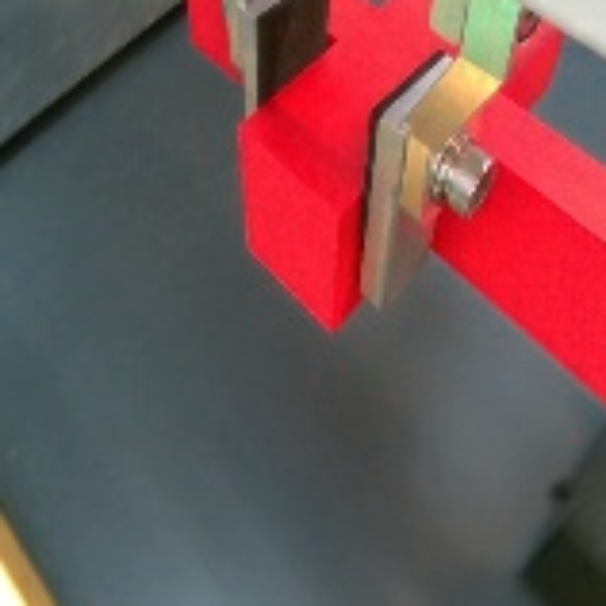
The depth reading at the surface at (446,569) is 21.8 cm.
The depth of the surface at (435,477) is 23.3 cm.
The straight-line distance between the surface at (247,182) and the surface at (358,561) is 12.3 cm.
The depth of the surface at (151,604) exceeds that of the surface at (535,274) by 7.3 cm.
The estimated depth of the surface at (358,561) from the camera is 22.0 cm.
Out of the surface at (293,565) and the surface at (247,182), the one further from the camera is the surface at (293,565).
